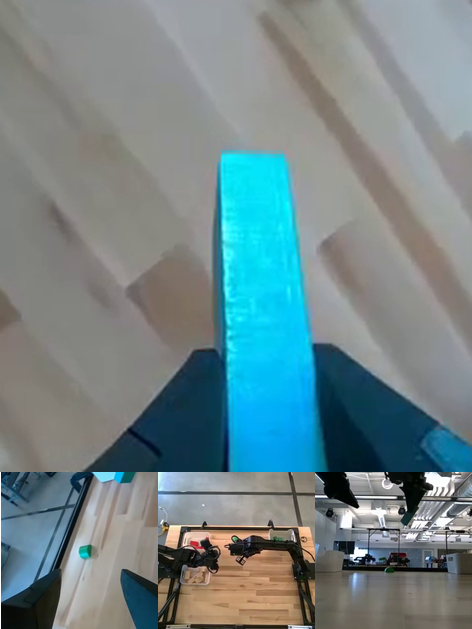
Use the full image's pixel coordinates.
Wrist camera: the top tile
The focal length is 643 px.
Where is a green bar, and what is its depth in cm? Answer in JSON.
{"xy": [271, 322], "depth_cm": 10.3}
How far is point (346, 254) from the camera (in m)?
0.341
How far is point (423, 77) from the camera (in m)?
0.351
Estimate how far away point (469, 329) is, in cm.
36.5
